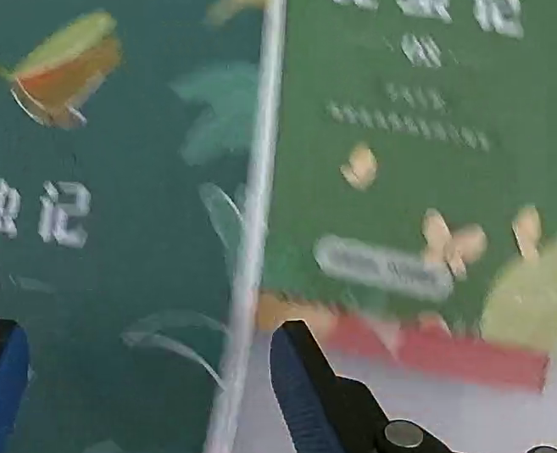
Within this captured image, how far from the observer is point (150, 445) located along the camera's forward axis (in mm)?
120

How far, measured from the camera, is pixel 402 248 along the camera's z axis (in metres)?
0.143

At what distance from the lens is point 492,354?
135 millimetres

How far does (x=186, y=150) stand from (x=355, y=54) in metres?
0.062

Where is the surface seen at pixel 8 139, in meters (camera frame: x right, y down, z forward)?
(-0.084, -0.028, 0.148)

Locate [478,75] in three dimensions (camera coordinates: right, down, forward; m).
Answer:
(0.064, -0.044, 0.148)

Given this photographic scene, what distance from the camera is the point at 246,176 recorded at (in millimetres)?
133

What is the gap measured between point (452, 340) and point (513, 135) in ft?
0.198

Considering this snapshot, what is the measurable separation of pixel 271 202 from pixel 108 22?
0.252ft

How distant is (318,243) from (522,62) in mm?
86

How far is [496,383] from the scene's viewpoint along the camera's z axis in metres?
0.136

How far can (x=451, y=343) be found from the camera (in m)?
0.138

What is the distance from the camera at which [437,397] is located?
14.5cm

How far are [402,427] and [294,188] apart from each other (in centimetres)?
8.1

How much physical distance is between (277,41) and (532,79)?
8.1cm

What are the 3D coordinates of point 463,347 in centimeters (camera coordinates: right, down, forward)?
(5.3, 3.3, 13.7)

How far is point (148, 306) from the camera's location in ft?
0.425

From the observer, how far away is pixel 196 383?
123mm
